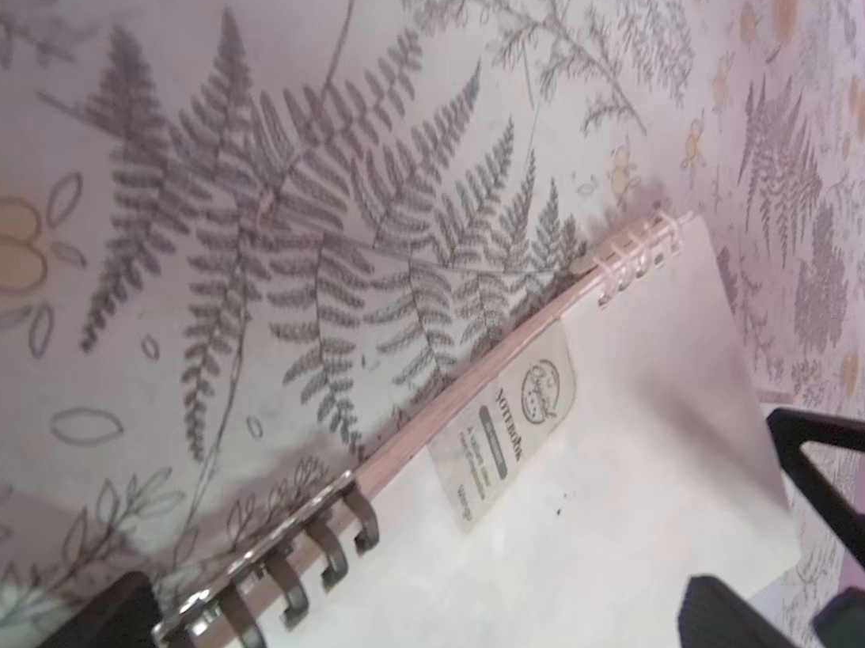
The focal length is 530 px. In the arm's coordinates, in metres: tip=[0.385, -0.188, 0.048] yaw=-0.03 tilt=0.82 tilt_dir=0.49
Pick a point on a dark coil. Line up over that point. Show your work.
Dark coil: pixel (292, 593)
Going straight down, the gripper lands at: (337, 524)
Offset right in the picture ≈ -0.011 m
Offset up in the picture ≈ -0.010 m
Picture right, in the arm's axes = (cos(yaw), sin(yaw)) = (cos(-0.03), sin(-0.03)) = (1.000, -0.030)
Picture up, in the arm's axes = (-sin(yaw), cos(yaw)) = (0.030, 1.000)
Move = offset right * picture right + offset up * picture up = -0.011 * (1.000, -0.030) + (-0.010) * (0.030, 1.000) = (-0.011, -0.010) m
New position = tip + move = (0.385, -0.188) + (-0.011, -0.010) = (0.374, -0.198) m
Distance to move = sqrt((-0.011)^2 + (-0.010)^2) = 0.015 m
Lined up before moving (within 0.02 m)? 0.015 < 0.02, so yes
